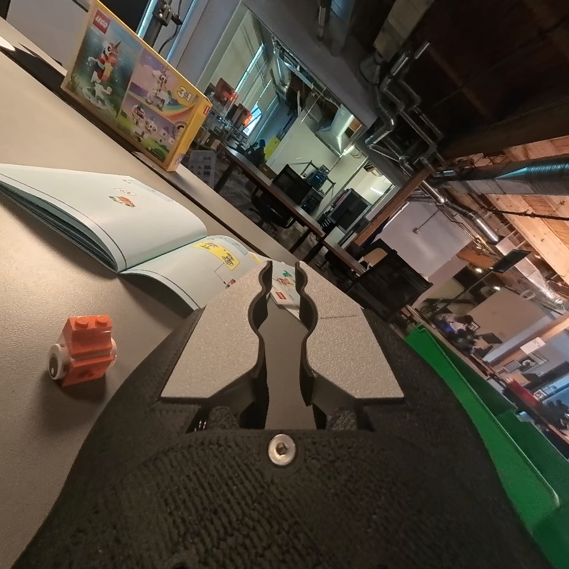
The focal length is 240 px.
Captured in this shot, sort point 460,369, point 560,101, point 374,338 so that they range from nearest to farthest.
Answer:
point 374,338
point 460,369
point 560,101

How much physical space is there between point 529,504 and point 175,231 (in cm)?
35.5

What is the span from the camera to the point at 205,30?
3.95 meters

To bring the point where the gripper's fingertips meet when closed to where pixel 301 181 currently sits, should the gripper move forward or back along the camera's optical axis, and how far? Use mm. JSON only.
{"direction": "forward", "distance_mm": 2982}

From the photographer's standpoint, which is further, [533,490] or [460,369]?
[460,369]

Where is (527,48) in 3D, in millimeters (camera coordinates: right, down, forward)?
(2500, -2427, 2451)

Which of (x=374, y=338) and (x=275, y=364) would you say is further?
(x=275, y=364)

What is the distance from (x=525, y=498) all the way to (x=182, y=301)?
0.899ft

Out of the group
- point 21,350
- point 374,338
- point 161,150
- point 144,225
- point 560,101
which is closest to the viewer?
point 374,338

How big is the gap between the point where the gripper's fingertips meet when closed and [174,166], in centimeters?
43.1

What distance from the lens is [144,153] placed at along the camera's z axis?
433mm

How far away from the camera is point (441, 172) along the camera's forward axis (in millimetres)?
4150

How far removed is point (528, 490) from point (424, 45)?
4.29 metres

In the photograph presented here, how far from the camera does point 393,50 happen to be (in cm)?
302.0

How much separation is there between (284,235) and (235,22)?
3.64 metres

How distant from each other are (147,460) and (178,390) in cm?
1.9

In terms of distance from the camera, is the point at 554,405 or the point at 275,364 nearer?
the point at 275,364

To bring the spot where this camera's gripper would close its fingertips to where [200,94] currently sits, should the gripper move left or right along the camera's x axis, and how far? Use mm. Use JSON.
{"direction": "left", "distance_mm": 139}

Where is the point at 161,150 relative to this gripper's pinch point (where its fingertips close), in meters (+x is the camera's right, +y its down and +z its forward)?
(-0.222, -0.228, 0.276)

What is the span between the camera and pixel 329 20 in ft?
11.54

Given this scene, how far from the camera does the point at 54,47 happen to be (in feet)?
8.31

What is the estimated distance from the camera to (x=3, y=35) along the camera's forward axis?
40.8 cm

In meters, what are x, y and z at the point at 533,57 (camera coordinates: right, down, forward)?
(2.636, -2.404, 2.529)

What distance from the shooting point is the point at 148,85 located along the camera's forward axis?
15.38 inches

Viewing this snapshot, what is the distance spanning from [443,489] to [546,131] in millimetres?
4016

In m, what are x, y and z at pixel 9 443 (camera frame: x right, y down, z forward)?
(-0.103, 0.060, 0.090)

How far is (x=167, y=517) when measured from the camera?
0.136 feet
